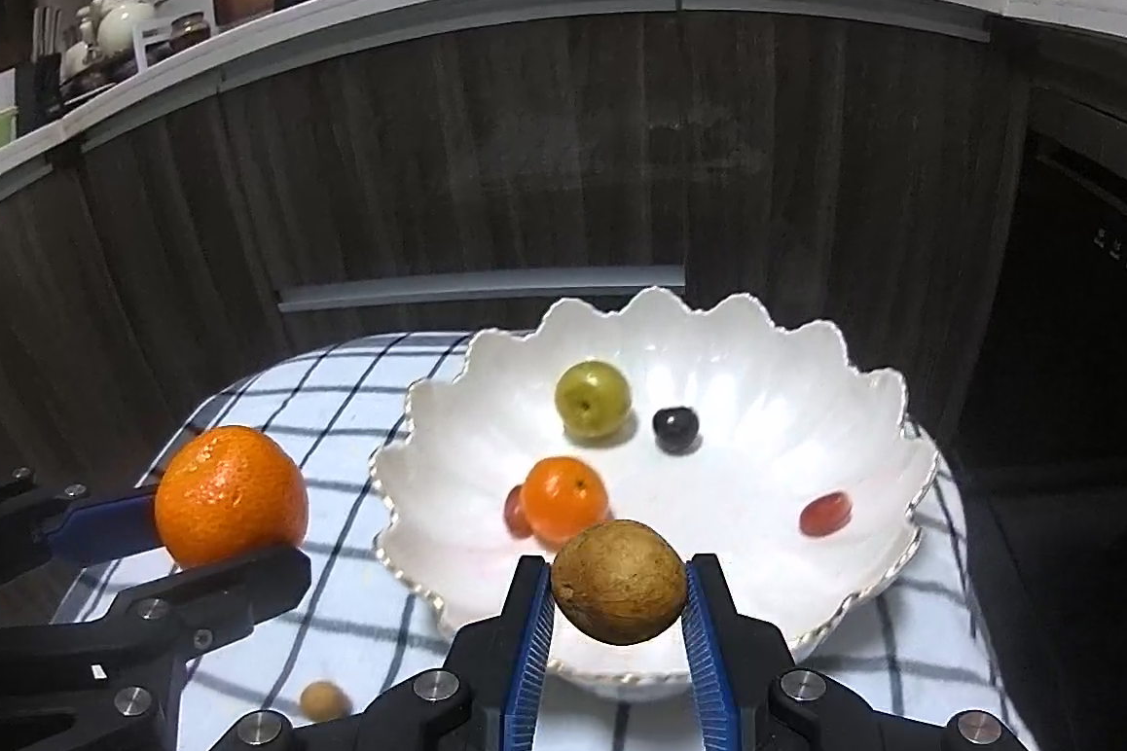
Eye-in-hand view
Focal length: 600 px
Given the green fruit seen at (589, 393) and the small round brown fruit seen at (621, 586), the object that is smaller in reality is the small round brown fruit.
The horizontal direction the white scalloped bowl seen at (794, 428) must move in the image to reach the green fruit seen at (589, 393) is left.
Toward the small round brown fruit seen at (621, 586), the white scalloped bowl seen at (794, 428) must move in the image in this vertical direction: down.
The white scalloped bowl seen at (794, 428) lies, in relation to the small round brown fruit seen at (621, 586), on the right side of it in the image.
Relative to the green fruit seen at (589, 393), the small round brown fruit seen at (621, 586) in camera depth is closer.
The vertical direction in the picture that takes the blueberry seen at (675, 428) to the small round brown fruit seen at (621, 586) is down.
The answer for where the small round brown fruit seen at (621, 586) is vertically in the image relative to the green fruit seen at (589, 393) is down.
